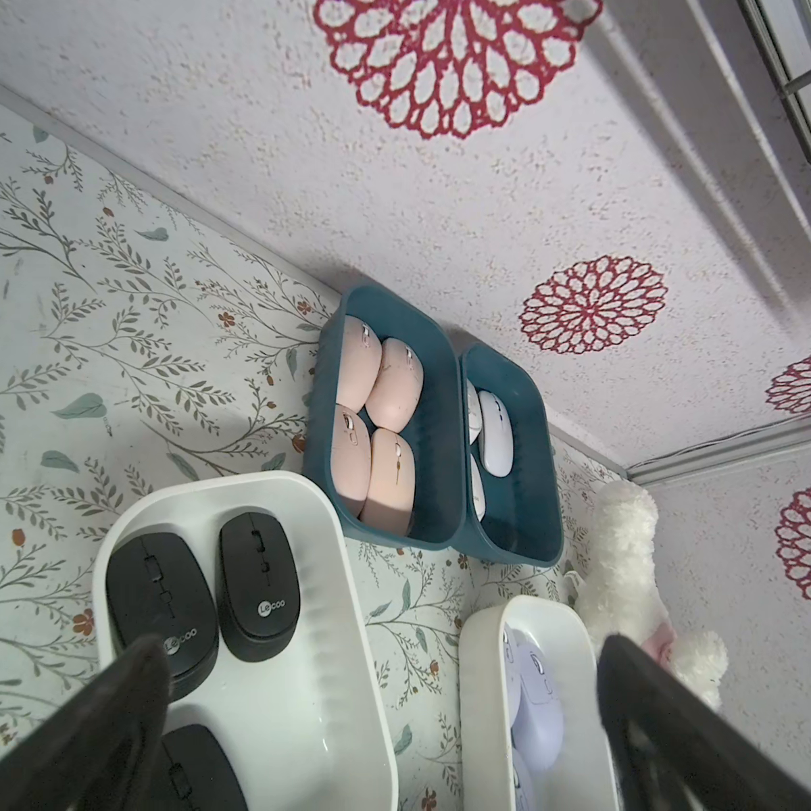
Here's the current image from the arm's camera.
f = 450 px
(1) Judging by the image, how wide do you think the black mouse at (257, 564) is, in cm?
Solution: 5.6 centimeters
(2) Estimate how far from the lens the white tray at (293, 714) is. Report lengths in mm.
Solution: 335 millimeters
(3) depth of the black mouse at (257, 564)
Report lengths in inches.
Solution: 13.2 inches
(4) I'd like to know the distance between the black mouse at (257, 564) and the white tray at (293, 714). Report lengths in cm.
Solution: 10.7 centimeters
